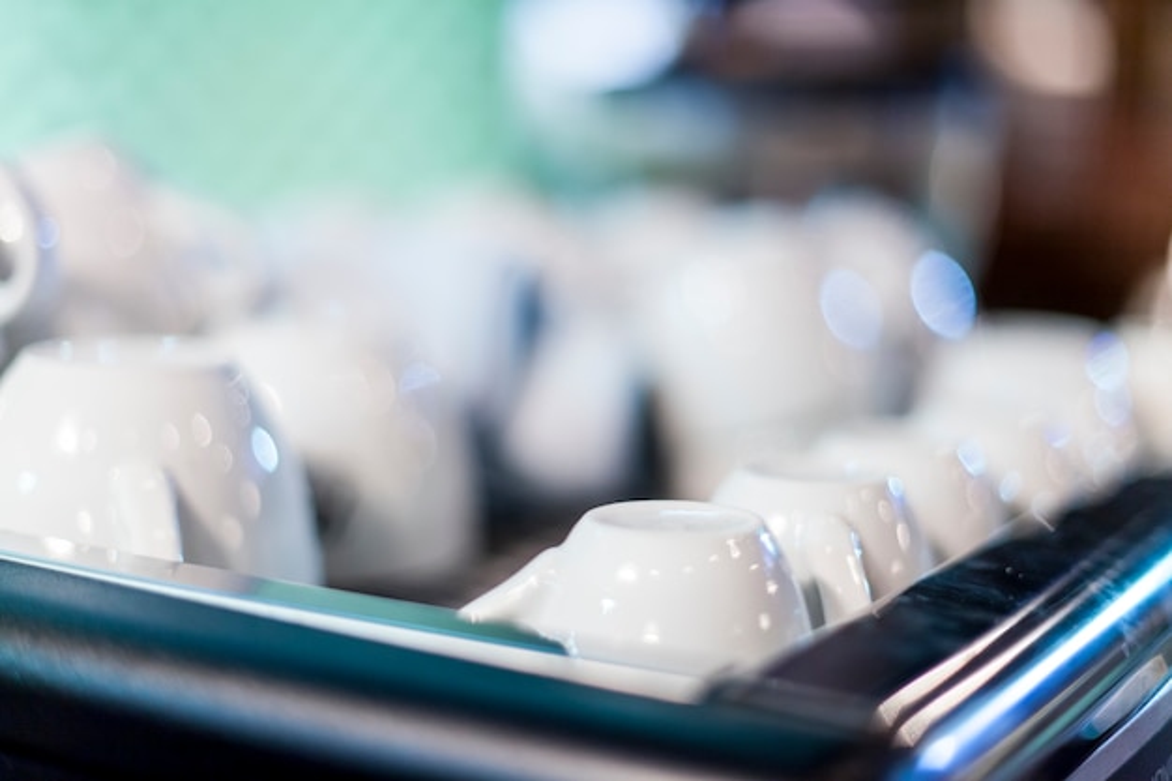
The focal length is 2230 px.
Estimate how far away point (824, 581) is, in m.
0.62
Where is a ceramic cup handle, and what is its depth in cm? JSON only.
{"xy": [835, 568], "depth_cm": 62.0}
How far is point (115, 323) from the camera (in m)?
0.78
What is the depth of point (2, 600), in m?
0.54
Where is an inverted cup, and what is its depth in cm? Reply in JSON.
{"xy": [659, 590], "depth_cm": 56.3}
